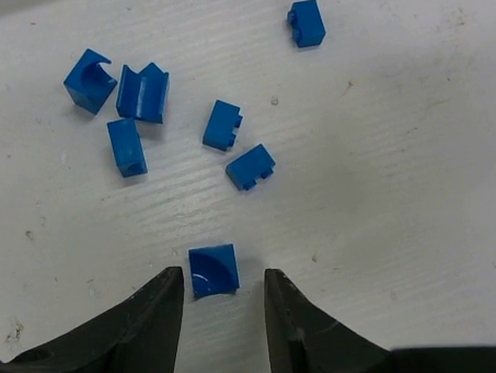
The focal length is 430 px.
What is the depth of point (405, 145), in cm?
17.5
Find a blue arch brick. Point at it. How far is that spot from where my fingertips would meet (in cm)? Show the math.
Where the fingertips would meet: at (229, 277), depth ≈ 14.9 cm
Blue arch brick: at (212, 263), depth ≈ 15.2 cm
Forward = object depth − fingertip depth = 15.2 − 14.9 = 0.3 cm
Right of the fingertips ≈ -0.6 cm
Down from the fingertips ≈ -0.5 cm
Straight-line distance = √(forward² + right² + down²) = √(0.3² + (-0.6)² + (-0.5)²) = 0.8 cm
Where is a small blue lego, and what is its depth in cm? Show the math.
Location: (88, 82)
Edge pixels: (73, 69), (109, 93)
Apparent size = √((109 − 73)² + (93 − 69)²) = 43 px
True size ≈ 1.5 cm
Depth = focal length × true size ÷ apparent size = 430 × 1.5 ÷ 43 = 15.0 cm
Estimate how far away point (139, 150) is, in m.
0.146
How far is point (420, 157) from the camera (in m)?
0.175
